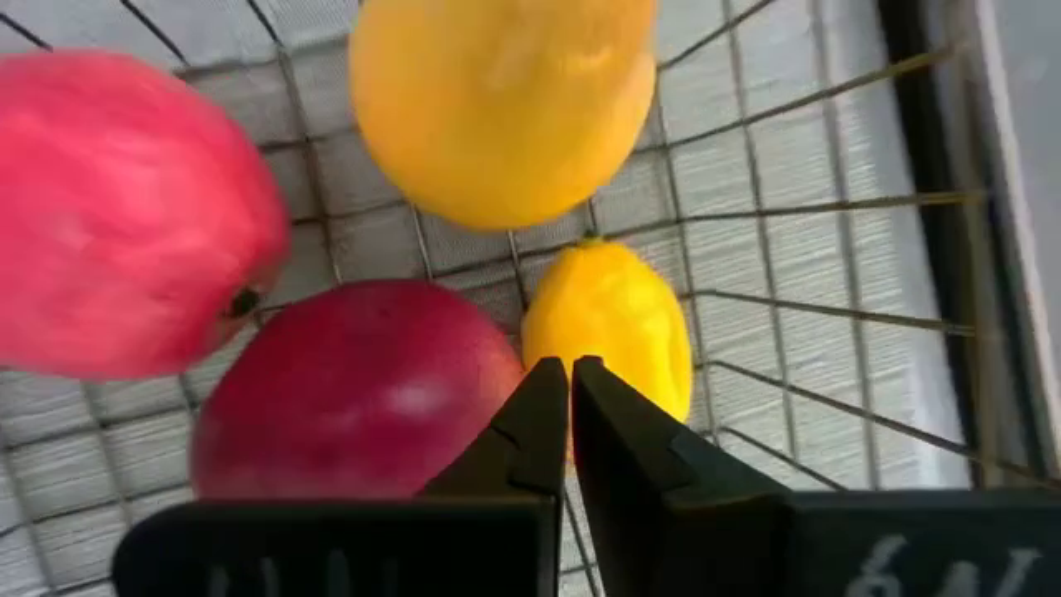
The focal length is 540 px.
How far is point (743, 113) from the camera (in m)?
0.186
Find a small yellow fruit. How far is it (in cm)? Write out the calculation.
Pixel: (617, 319)
Edges: (536, 295), (690, 346)
Size in the image = √((690 - 536)² + (346 - 295)²) = 162 px
Actual size ≈ 5.1 cm
Depth = focal length · actual size / size in the image = 540 · 5.1 / 162 = 17.0 cm
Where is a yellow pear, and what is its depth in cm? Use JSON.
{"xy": [499, 100], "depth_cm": 10.6}
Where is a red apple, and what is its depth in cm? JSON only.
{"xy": [135, 216], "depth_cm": 11.4}
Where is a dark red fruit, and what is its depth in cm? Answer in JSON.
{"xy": [358, 398], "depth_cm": 12.8}
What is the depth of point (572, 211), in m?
0.183
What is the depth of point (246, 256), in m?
0.133
